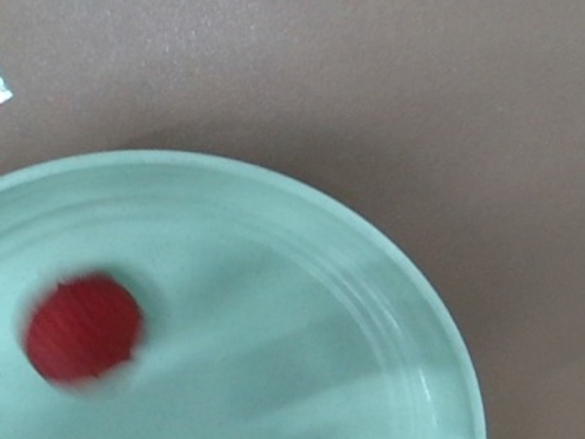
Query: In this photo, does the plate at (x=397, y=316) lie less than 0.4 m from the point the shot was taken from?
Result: Yes.
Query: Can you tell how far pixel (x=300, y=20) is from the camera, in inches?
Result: 7.2 in.
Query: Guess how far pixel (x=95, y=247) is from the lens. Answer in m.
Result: 0.179 m.
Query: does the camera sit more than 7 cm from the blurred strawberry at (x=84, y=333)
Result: Yes.
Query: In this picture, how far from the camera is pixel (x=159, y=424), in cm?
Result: 19.4 cm.
